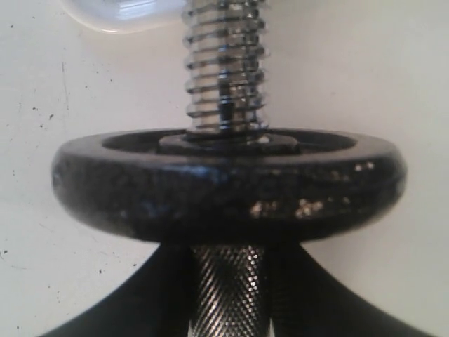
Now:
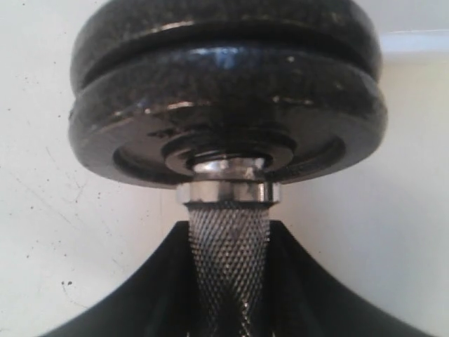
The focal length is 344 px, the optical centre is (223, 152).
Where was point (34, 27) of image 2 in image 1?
out of view
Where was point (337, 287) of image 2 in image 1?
on the gripper
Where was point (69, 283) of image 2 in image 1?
[6, 252]
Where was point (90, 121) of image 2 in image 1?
moved
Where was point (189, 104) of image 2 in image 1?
moved
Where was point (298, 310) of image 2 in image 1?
on the gripper
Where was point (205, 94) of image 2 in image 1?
moved
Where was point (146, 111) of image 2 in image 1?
moved
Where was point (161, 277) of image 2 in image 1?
on the gripper
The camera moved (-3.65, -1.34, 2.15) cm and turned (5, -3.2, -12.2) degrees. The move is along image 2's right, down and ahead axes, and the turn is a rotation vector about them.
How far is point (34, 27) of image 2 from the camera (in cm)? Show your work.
In image 1: out of view, so can't triangulate
Estimated depth ≈ 14.6 cm
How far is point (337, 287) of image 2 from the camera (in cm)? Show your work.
In image 1: it moves with the camera, so can't triangulate
Estimated depth ≈ 7.6 cm
